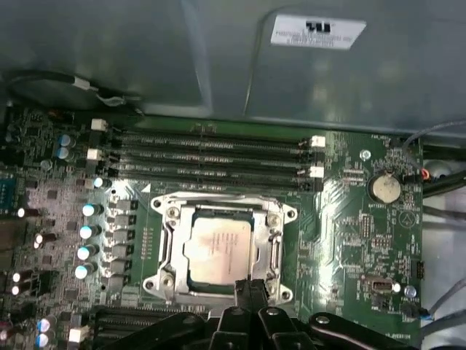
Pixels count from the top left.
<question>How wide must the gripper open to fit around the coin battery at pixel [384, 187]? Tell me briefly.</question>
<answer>Something like 2.3cm.</answer>
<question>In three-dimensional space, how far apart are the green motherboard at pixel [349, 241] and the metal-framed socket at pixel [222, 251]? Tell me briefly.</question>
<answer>9.1cm</answer>
